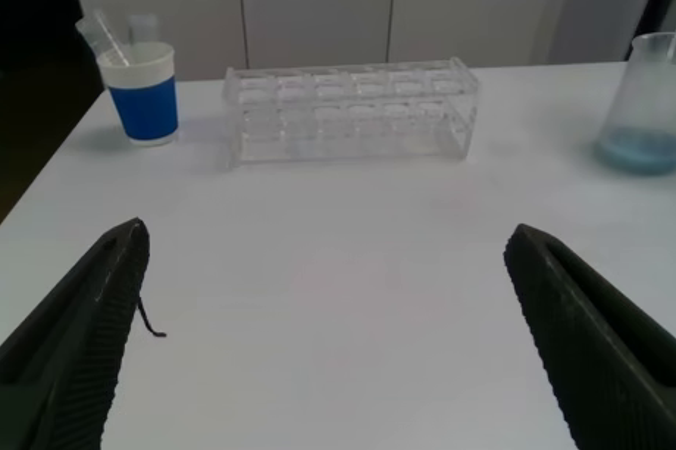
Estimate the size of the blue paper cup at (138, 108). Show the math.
Real span ~ 10.4 cm
Edges: (135, 44), (141, 144)
Apparent span = sqrt((141 - 135)**2 + (144 - 44)**2) = 100 px
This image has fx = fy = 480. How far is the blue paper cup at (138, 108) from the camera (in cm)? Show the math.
Distance = focal length * real span / apparent span = 480 * 10.4 / 100 = 49.9 cm
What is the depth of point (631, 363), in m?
0.075
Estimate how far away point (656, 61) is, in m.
0.383
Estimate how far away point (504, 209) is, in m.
0.406
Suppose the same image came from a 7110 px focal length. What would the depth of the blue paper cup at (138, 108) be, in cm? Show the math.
Distance = focal length * real span / apparent span = 7110 * 10.4 / 100 = 739.4 cm
